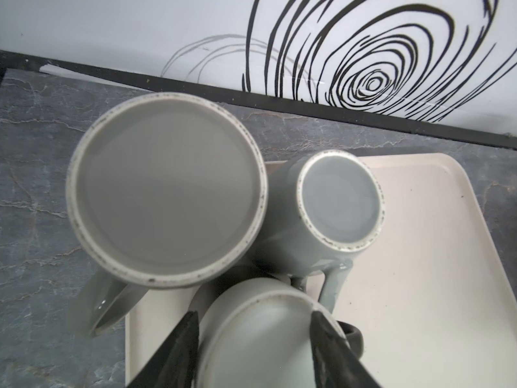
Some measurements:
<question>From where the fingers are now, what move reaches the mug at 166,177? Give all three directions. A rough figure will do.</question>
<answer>You'd move 3 centimeters to the left, 5 centimeters up and 2 centimeters forward.</answer>
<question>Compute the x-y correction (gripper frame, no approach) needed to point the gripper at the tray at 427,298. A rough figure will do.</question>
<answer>Aligning the claw with the tray at 427,298 in the gripper's frame takes 18 centimeters to the right and 10 centimeters down.</answer>
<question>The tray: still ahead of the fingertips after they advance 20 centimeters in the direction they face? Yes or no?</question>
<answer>No.</answer>
